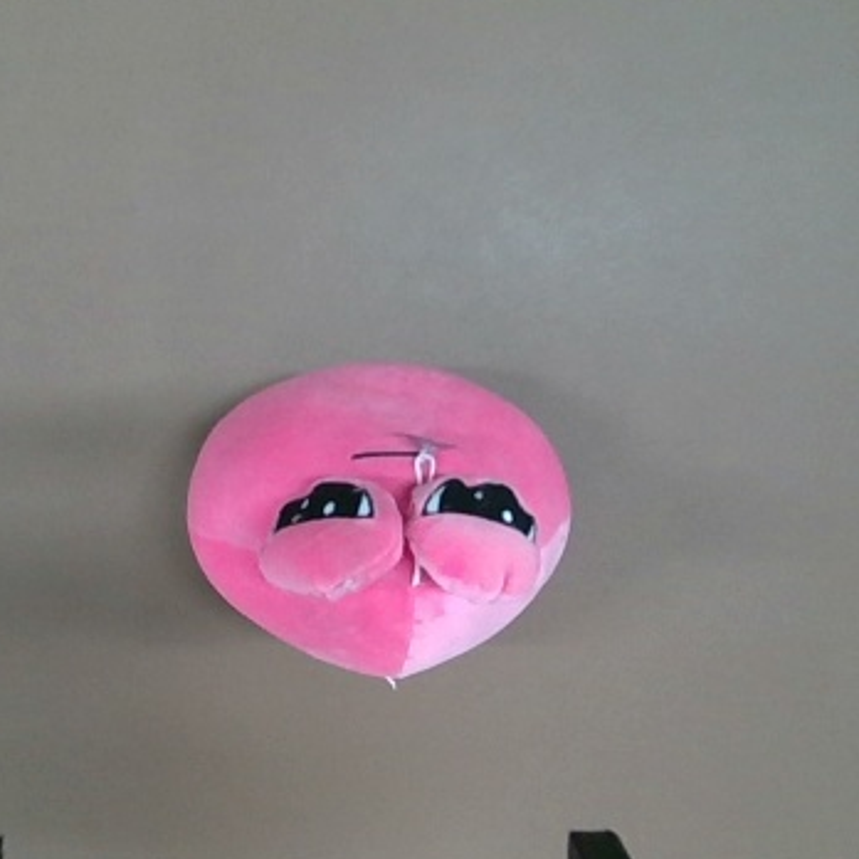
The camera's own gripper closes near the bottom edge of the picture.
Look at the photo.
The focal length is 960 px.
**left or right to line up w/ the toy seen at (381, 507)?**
Looks like right.

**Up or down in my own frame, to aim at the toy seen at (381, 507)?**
Looks like up.

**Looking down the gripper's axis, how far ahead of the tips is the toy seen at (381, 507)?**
22.2 centimetres.

